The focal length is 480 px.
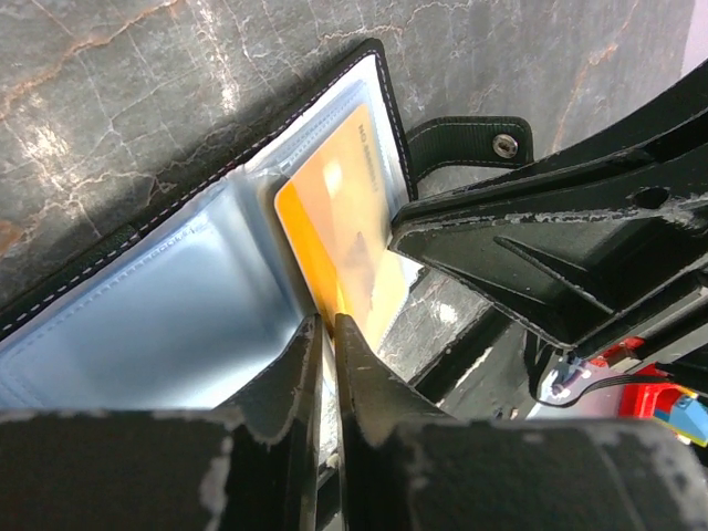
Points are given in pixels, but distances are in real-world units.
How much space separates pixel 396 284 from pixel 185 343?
0.307ft

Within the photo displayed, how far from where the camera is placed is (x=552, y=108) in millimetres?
285

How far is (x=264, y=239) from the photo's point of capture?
0.134 meters

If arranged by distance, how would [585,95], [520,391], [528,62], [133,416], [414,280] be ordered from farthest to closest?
[520,391], [585,95], [528,62], [414,280], [133,416]

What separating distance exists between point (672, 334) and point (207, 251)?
15.4 cm

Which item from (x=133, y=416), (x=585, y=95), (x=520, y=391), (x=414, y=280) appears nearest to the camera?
(x=133, y=416)

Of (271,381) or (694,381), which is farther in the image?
(694,381)

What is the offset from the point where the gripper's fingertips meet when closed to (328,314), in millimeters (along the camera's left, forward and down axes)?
(0, 2, -3)

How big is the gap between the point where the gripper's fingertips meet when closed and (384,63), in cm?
8.8

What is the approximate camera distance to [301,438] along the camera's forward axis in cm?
6.1

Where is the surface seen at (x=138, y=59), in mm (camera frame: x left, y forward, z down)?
(48, 104, -46)

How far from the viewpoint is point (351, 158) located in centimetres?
15.4

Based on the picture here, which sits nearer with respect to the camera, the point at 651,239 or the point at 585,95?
the point at 651,239

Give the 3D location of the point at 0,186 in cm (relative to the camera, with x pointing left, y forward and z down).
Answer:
(7.0, 9.1, -1.6)

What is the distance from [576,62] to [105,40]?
11.08 inches

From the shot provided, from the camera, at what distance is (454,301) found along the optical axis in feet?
0.828

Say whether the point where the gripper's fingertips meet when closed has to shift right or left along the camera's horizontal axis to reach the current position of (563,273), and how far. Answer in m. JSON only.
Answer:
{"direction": "right", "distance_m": 0.079}

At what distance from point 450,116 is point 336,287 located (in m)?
0.097

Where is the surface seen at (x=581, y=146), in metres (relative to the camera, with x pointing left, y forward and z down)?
(-0.079, 0.169, -0.041)

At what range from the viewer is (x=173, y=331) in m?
0.119

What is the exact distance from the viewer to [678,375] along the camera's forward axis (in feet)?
1.130

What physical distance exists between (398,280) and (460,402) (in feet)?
0.437

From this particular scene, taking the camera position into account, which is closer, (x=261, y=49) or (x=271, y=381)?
(x=271, y=381)

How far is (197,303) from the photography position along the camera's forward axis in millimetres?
122

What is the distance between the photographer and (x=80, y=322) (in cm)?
10.2

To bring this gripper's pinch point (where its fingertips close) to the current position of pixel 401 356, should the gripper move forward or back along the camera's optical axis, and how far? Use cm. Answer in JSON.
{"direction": "forward", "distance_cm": 7.7}

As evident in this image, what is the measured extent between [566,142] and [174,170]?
0.276 metres
